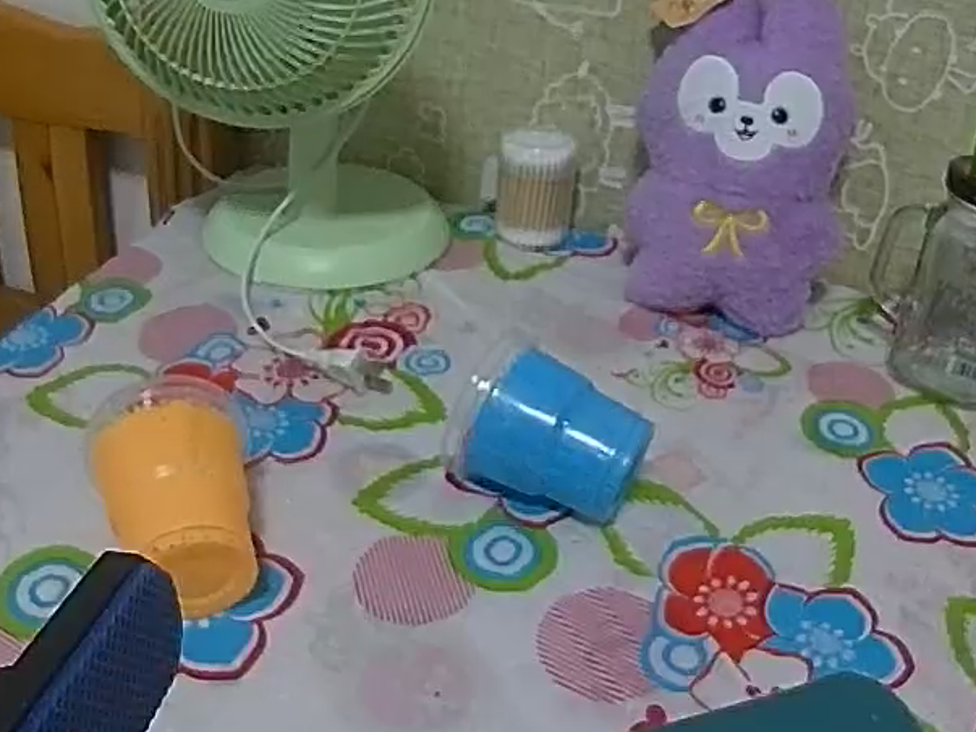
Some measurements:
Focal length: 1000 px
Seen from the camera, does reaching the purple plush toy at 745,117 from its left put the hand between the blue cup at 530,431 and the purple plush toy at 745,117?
yes
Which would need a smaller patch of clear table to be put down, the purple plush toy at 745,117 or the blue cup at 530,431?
the blue cup
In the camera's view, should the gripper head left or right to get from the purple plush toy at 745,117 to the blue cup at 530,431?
left
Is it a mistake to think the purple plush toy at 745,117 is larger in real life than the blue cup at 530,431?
no
